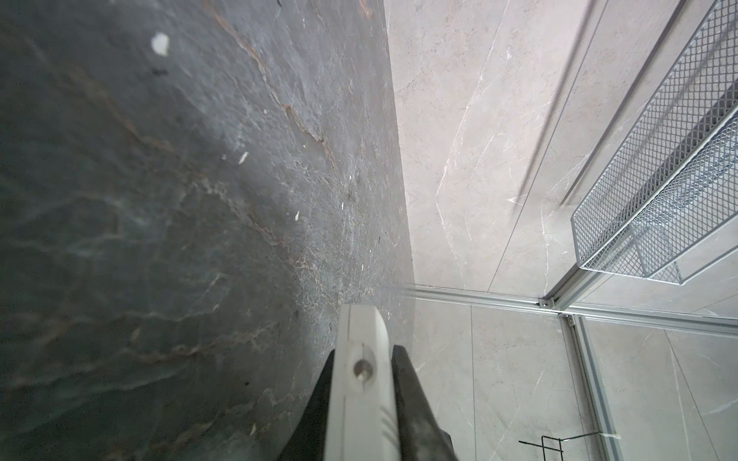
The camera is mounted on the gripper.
**Question:** Which sits further from the lens, point (476, 134) or point (265, 33)?
**Answer:** point (476, 134)

**Question:** In this photo, does point (246, 115) lie less than 1.9 inches from the point the shot was taken from?
**Answer:** No

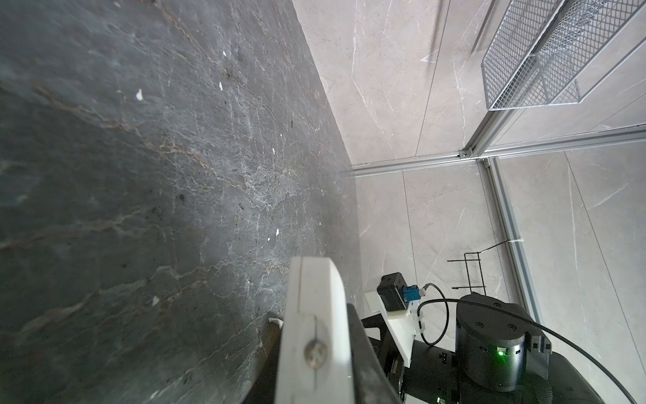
**Question:** Which sits further from the lens, point (365, 337) or point (348, 62)?
**Answer:** point (348, 62)

**Question:** In this photo, does point (467, 100) lie less than 50 inches from the point the shot was taken from?
**Answer:** Yes

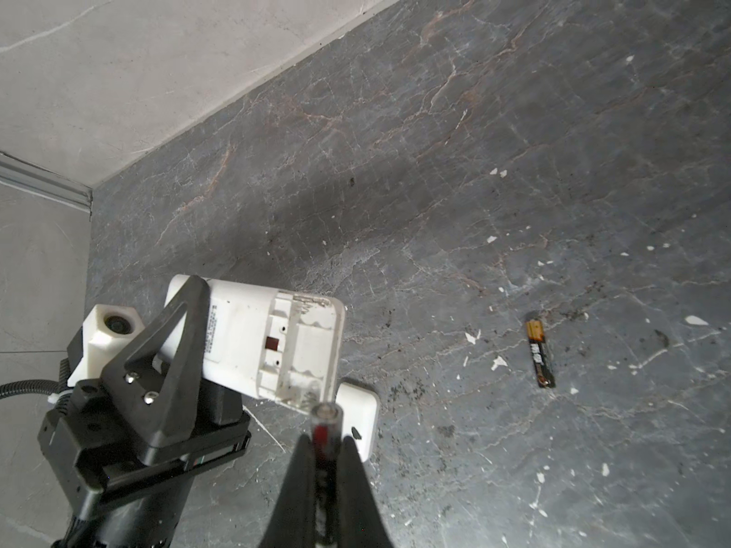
**Question:** In this photo, does point (391, 193) lie less than 30 inches from the point the shot was taken from?
**Answer:** Yes

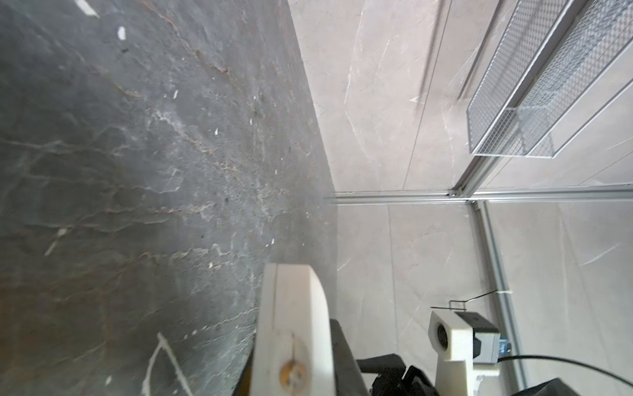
**Question:** In this photo, does point (461, 141) lie less than 20 inches from the point the shot was taken from?
**Answer:** No

